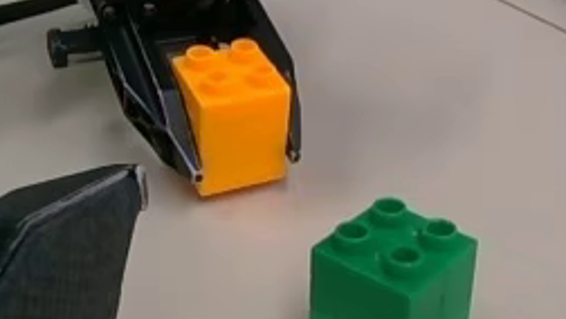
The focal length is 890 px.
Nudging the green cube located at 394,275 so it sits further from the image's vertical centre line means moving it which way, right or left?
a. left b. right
b. right
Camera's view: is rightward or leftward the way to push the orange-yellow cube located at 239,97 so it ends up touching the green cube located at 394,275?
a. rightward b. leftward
a. rightward
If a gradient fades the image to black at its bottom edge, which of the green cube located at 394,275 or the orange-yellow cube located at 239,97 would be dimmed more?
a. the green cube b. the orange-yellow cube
a. the green cube
